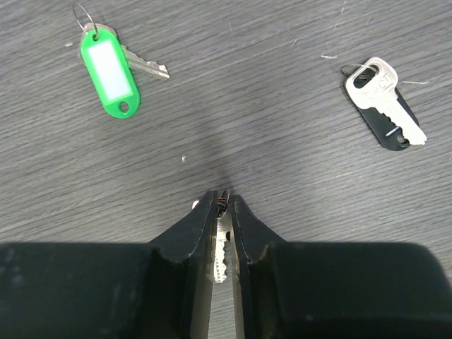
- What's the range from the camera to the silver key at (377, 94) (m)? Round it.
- 0.14 meters
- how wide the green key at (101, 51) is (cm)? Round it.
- 2 centimeters
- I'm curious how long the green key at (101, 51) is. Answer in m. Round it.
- 0.05 meters
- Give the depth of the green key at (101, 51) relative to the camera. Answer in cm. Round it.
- 15 centimeters
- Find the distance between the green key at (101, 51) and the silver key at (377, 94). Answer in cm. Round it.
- 15 centimeters
